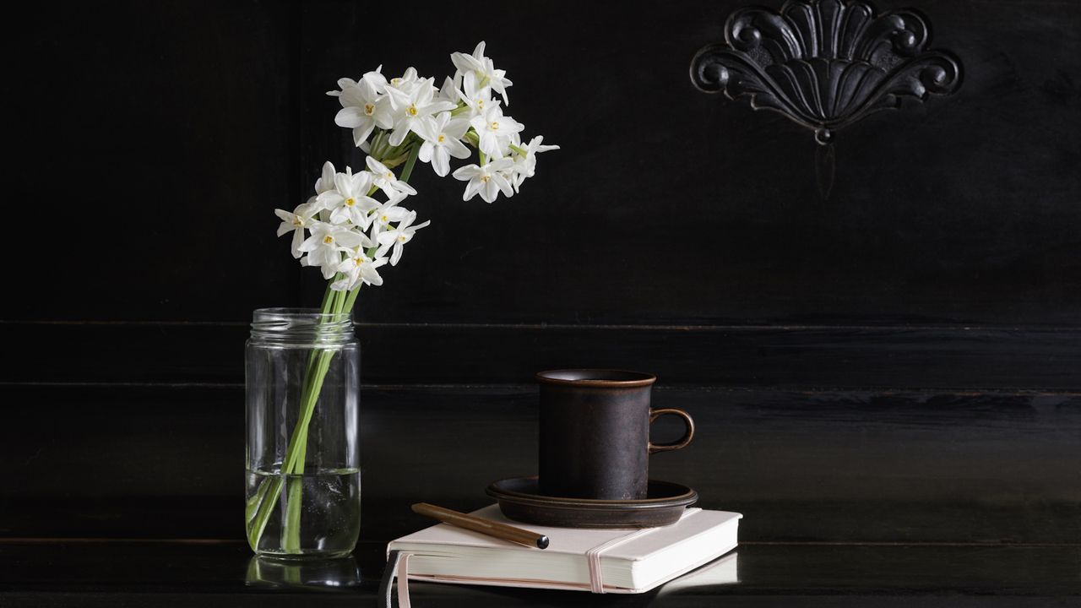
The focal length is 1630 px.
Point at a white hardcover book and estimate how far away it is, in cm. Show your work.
Location: (568, 553)
Edges: (387, 553), (734, 546)
Span in the image = √((734 - 387)² + (553 - 546)²) = 347 px
True span ≈ 21.6 cm
Distance = focal length × true span / span in the image = 1630 × 21.6 / 347 = 101.5 cm
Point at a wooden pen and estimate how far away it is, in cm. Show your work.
Location: (481, 524)
Edges: (413, 507), (547, 543)
Span in the image = √((547 - 413)² + (543 - 507)²) = 139 px
True span ≈ 8.8 cm
Distance = focal length × true span / span in the image = 1630 × 8.8 / 139 = 103.2 cm
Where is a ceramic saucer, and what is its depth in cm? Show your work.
Location: (589, 508)
Edges: (486, 491), (691, 504)
Span in the image = √((691 - 486)² + (504 - 491)²) = 205 px
True span ≈ 13.2 cm
Distance = focal length × true span / span in the image = 1630 × 13.2 / 205 = 105.0 cm
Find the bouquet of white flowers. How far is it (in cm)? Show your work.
Location: (386, 224)
Edges: (247, 535), (481, 42)
Span in the image = √((481 - 247)² + (535 - 42)²) = 546 px
True span ≈ 35.2 cm
Distance = focal length × true span / span in the image = 1630 × 35.2 / 546 = 105.1 cm
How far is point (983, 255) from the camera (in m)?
1.252
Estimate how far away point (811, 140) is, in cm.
124.9
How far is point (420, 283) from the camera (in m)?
1.252
